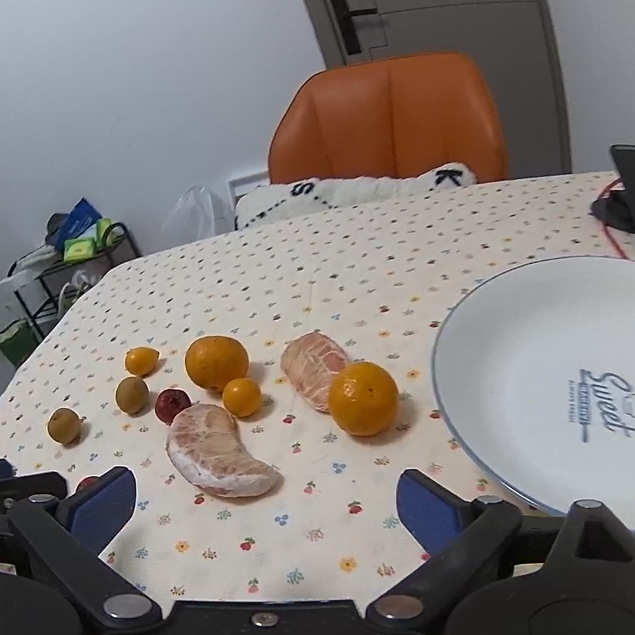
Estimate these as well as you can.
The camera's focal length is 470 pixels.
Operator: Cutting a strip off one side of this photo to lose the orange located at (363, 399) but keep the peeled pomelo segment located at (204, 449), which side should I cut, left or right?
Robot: right
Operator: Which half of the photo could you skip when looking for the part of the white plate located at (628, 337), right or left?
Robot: left
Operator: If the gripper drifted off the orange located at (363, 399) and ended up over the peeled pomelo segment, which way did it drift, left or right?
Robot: left
